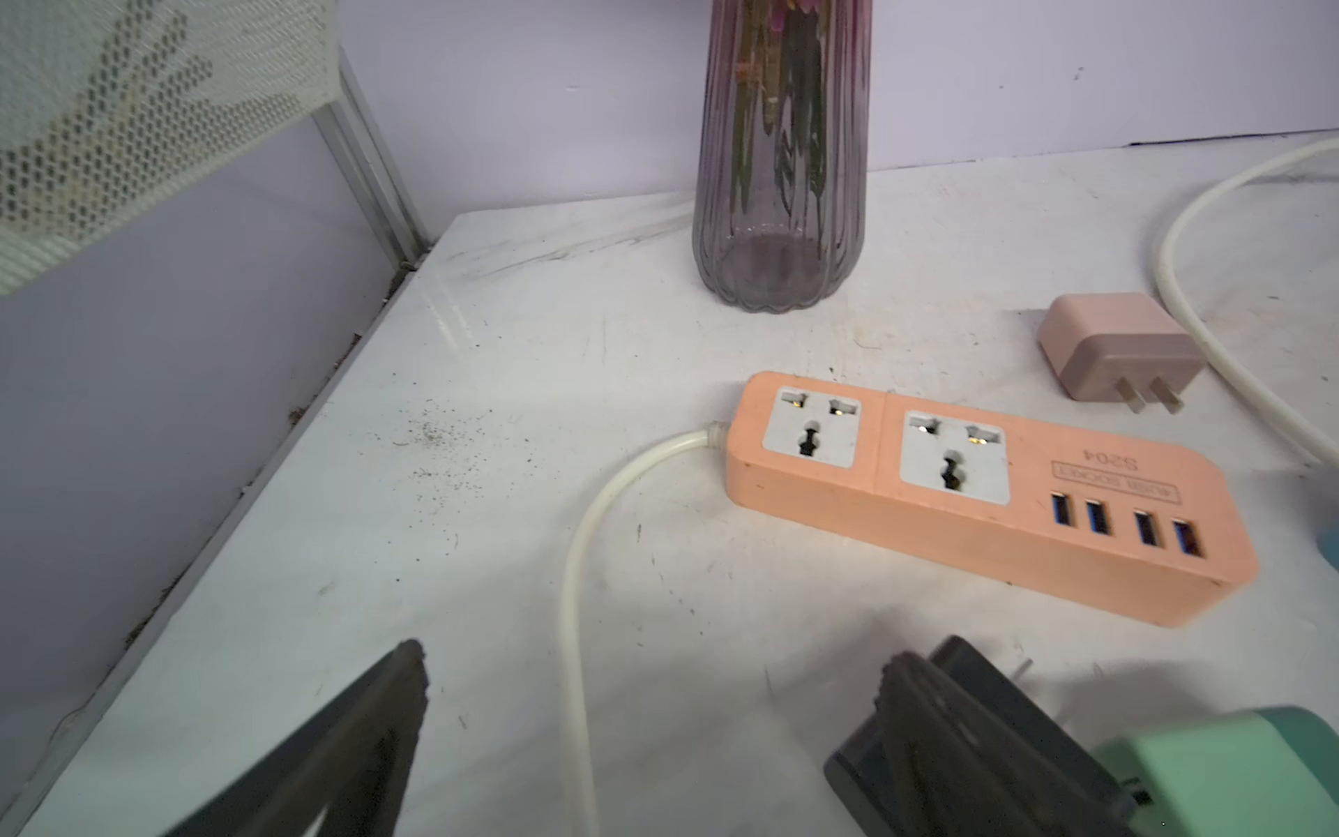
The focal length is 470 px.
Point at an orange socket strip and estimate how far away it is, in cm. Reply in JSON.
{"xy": [1095, 518], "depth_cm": 15.3}
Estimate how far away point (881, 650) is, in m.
0.16
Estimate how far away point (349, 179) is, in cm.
40.2
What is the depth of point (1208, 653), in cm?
14.8
